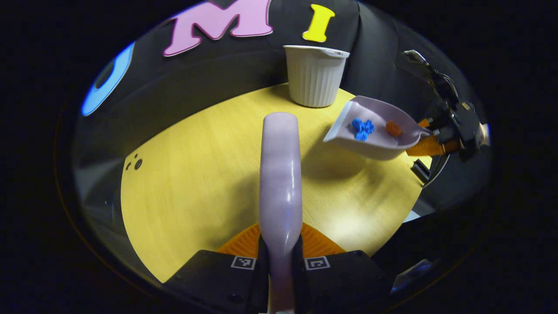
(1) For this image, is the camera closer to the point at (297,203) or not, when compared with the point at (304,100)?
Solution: yes
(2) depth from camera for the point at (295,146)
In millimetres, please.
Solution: 135
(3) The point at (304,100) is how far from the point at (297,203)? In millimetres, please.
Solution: 407
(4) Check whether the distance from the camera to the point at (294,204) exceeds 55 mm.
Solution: yes
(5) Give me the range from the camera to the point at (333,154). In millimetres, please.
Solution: 302
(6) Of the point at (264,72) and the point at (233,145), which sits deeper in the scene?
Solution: point at (264,72)
